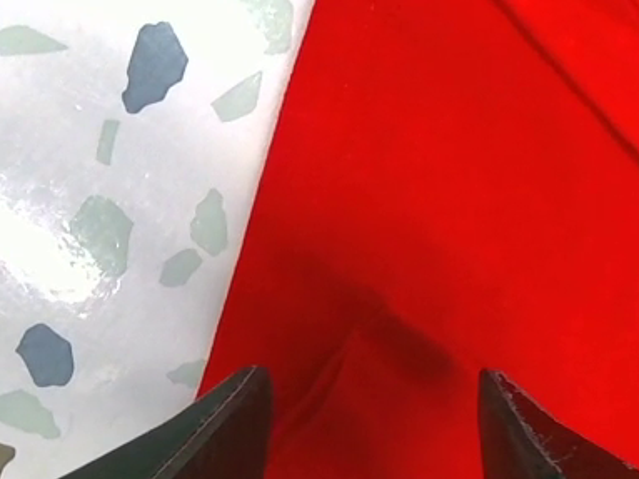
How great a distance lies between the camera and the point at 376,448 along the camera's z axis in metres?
0.169

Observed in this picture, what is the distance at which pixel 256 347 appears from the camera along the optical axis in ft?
0.542

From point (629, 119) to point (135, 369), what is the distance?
0.465 ft

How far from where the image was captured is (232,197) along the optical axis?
0.162 metres

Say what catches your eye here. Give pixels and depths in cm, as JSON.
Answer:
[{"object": "red cloth", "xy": [533, 207], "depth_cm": 16.5}]

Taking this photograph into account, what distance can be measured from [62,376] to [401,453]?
8.7 cm

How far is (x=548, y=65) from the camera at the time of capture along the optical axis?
0.161 meters

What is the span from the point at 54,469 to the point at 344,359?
7.6cm

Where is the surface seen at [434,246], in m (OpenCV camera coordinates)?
(0.029, 0.002, 0.164)

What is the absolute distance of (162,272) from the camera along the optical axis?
0.535 ft

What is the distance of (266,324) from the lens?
165 mm

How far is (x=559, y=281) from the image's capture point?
16.8 cm

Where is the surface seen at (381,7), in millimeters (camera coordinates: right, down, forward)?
(15, -55, 158)

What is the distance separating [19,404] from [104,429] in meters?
0.020

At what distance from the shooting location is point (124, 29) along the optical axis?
157mm
